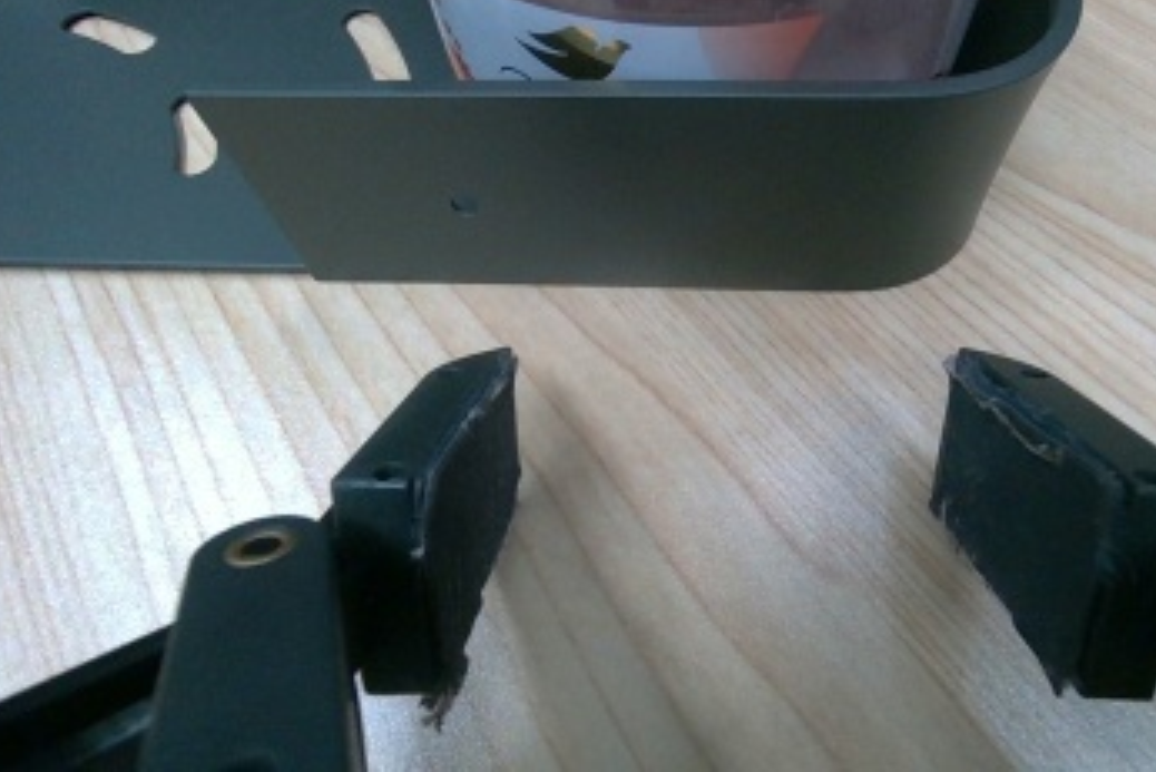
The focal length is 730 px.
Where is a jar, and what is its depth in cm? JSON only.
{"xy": [536, 25], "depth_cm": 9.3}
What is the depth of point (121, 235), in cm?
13.4
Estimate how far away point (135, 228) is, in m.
0.135
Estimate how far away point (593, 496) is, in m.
0.108
